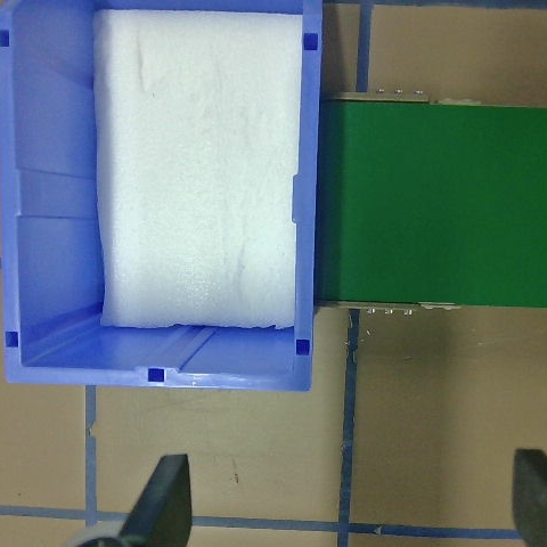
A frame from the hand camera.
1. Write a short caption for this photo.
Blue bin beside a green conveyor
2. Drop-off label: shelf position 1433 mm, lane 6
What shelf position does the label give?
The label gives a shelf position of 1433 mm.
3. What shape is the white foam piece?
Roughly rectangular
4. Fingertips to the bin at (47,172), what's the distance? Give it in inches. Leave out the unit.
12.5
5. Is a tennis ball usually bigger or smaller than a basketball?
A tennis ball is smaller than a basketball.
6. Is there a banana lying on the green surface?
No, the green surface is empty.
